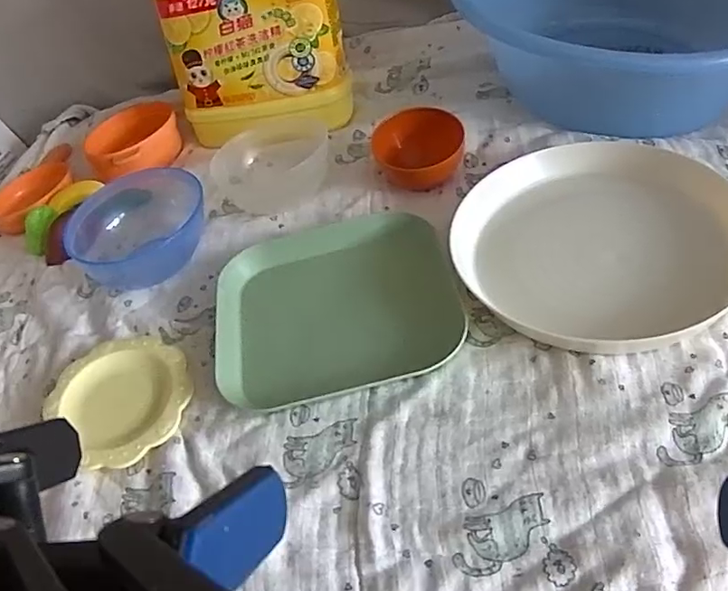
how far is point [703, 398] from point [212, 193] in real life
The straight-line distance between point [212, 193] and point [703, 398] is 0.394 meters.

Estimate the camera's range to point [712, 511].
Point [712, 511] lies at roughly 0.252 meters from the camera.

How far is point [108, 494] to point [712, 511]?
The distance of point [108, 494] from point [712, 511] is about 0.303 meters.

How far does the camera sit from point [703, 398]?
The camera is separated from point [703, 398] by 0.296 meters.

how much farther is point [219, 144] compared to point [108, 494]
The depth of point [219, 144] exceeds that of point [108, 494] by 0.243 meters.

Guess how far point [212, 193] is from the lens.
Point [212, 193] lies at roughly 0.530 meters from the camera.

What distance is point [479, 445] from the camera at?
Point [479, 445] lies at roughly 0.312 meters from the camera.

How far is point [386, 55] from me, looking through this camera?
From where the picture was taken, point [386, 55] is about 0.602 meters away.

